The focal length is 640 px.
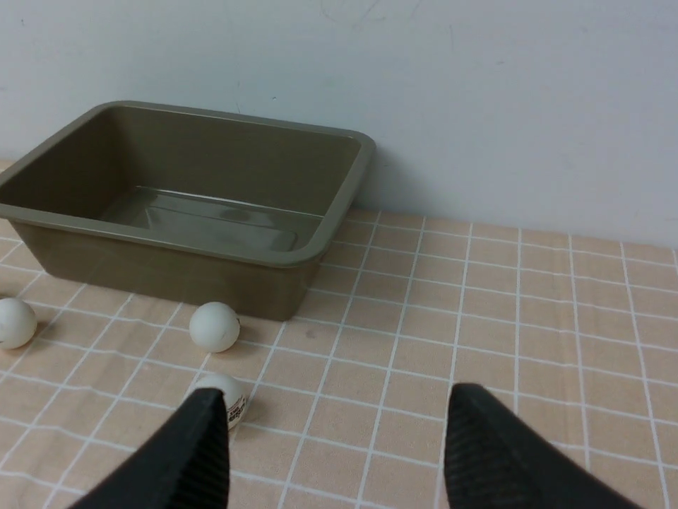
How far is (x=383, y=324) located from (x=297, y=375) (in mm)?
95

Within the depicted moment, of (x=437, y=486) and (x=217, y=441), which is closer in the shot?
(x=217, y=441)

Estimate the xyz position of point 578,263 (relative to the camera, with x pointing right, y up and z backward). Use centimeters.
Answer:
(23.2, -0.9, -63.3)

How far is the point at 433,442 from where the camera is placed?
0.456m

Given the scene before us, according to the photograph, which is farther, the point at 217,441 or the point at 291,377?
the point at 291,377

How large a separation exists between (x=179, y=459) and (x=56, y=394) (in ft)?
1.471

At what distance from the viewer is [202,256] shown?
0.505m

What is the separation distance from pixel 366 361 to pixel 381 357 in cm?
1.4

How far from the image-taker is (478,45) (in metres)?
0.586

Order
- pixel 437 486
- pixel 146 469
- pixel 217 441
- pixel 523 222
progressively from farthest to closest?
pixel 523 222
pixel 437 486
pixel 217 441
pixel 146 469

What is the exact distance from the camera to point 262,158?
676mm

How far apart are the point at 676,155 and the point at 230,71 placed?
43.5 cm

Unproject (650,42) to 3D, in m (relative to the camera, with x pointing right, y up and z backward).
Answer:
(0.260, 0.178, -0.552)

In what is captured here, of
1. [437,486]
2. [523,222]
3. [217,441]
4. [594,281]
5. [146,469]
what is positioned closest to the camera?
[146,469]

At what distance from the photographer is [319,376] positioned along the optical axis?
1.658 ft

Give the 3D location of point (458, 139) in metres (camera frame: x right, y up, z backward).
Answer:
(0.118, 0.114, -0.642)

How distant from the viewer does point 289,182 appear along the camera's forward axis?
2.238 ft

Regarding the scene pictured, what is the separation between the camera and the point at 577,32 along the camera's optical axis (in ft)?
1.840

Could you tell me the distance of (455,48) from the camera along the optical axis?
1.945ft

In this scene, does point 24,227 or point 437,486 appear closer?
point 437,486

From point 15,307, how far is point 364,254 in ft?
1.041

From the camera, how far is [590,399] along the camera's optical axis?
1.617ft

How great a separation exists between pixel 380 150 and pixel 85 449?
1.312 feet
